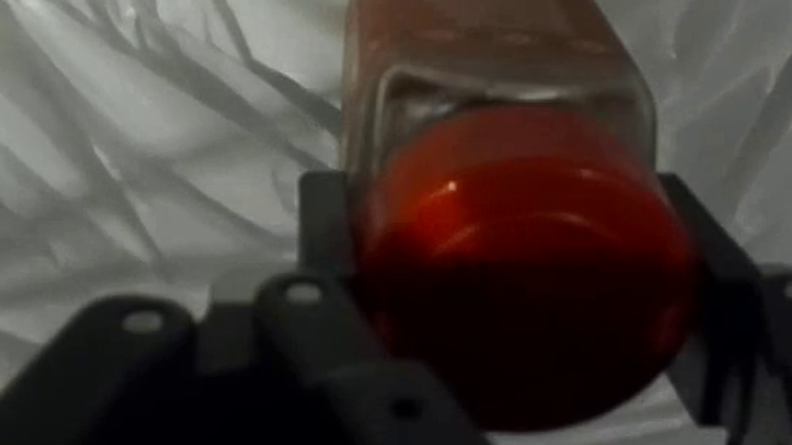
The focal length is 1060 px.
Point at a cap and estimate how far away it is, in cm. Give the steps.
Position in the image: (529, 266)
Edge pixels: (404, 144), (645, 384)
Apparent size = sqrt((645 - 404)^2 + (384 - 144)^2) = 340 px
True size: about 4.3 cm
Distance from the camera = focal length * true size / apparent size = 1060 * 4.3 / 340 = 13.4 cm
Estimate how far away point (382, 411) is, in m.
0.096
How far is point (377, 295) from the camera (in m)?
0.132
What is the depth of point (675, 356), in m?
0.134
